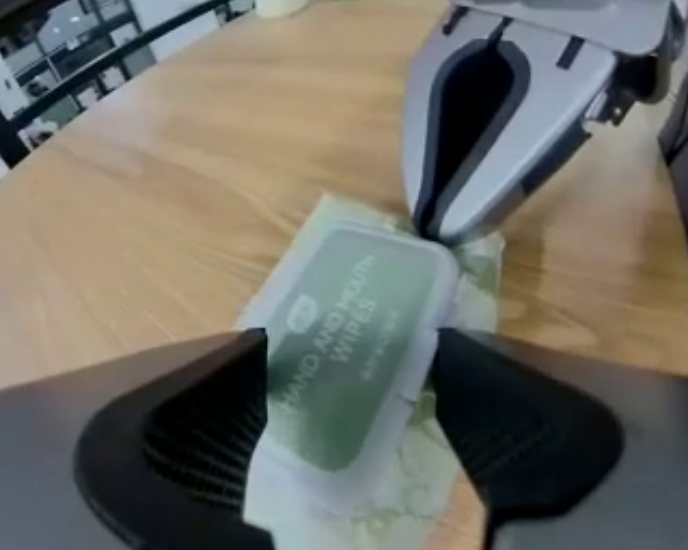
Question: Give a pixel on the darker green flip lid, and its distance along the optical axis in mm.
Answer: (372, 292), 125 mm

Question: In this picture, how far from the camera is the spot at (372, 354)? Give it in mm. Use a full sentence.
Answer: The camera depth at the spot at (372, 354) is 114 mm.

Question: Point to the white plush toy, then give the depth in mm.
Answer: This photo doesn't show any white plush toy.

